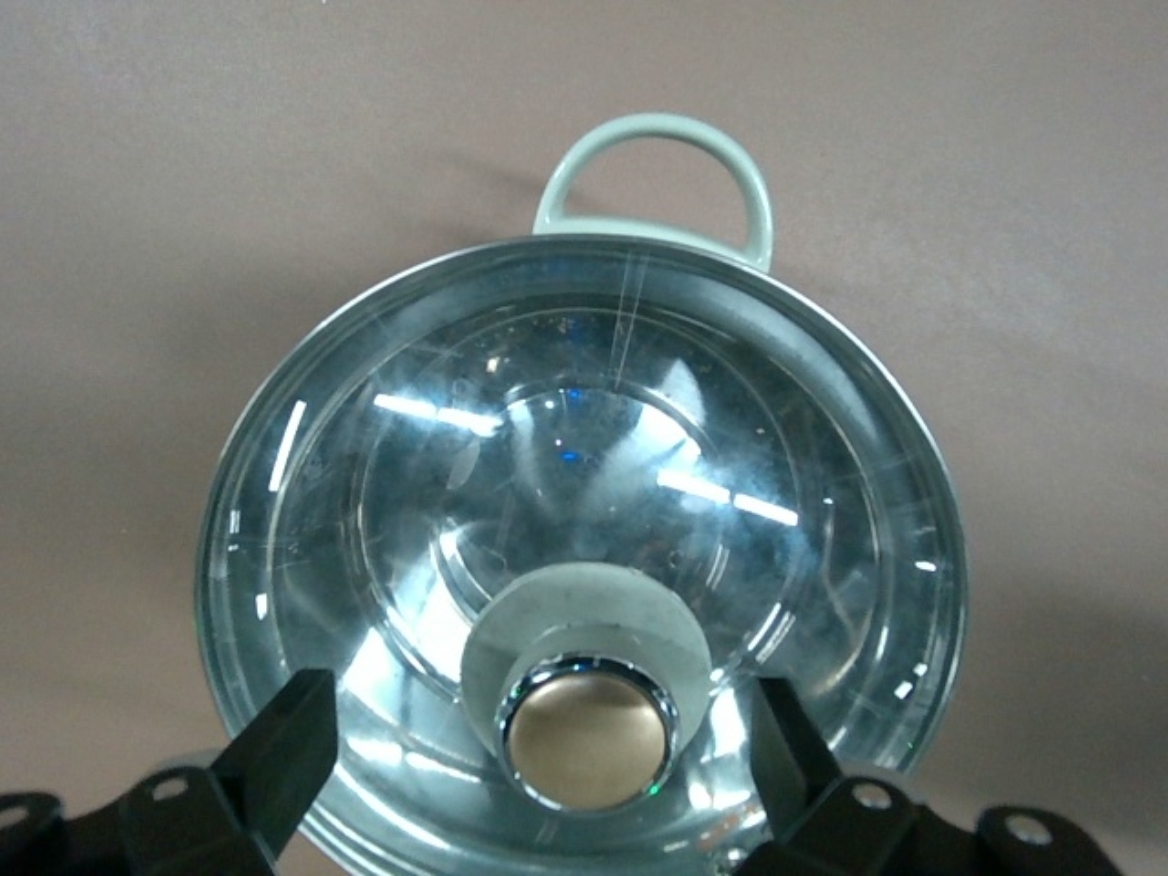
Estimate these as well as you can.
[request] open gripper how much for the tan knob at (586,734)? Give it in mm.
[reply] 36
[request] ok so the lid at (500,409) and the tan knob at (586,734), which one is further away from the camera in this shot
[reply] lid
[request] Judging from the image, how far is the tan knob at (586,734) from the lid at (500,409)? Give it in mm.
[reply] 135
